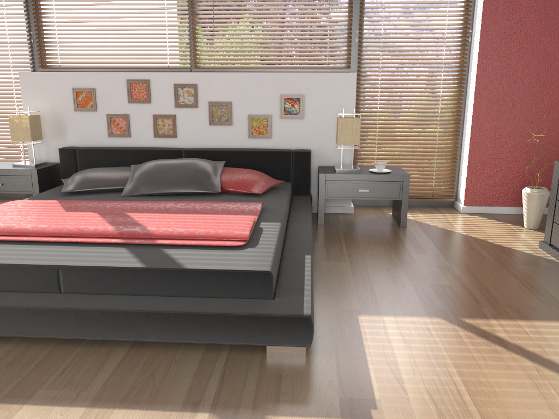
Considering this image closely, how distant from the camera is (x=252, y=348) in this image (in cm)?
201

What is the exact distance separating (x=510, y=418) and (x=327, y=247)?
184 centimetres

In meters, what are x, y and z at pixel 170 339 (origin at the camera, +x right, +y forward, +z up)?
(-0.44, 1.95, -0.52)

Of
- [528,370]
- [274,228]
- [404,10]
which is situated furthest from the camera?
[404,10]

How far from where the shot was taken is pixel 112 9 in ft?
14.0

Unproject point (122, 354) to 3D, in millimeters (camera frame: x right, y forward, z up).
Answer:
(-638, 1961, -589)

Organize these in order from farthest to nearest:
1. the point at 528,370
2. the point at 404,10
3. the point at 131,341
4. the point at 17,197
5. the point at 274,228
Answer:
the point at 17,197 > the point at 404,10 > the point at 274,228 > the point at 131,341 > the point at 528,370

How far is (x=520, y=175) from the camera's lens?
422cm

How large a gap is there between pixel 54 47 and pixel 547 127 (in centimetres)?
443

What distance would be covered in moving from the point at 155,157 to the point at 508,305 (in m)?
2.90

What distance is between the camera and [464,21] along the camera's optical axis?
416cm

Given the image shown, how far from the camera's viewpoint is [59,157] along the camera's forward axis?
4338 millimetres

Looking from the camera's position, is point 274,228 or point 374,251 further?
point 374,251

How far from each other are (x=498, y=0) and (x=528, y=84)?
2.39 ft

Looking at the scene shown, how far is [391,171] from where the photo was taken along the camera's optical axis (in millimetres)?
3919

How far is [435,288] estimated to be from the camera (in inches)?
104

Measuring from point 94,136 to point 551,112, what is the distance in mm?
3928

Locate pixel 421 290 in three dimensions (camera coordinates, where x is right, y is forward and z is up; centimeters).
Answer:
(77, 261, -44)

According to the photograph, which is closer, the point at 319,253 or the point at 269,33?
the point at 319,253

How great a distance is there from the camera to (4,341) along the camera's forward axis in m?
2.06

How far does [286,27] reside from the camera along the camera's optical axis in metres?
4.28

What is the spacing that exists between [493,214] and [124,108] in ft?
11.1
